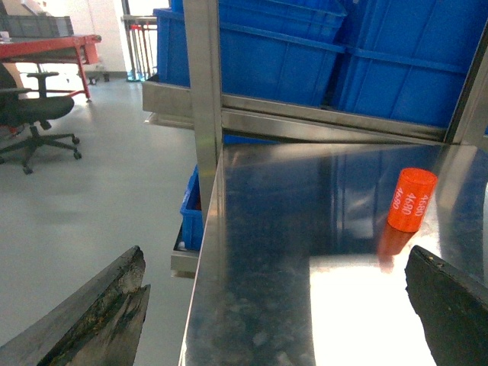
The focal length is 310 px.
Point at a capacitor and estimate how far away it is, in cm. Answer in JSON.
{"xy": [412, 200], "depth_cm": 42.3}
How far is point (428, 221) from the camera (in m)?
0.48
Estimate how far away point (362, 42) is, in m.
0.72
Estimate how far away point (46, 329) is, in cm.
6.5
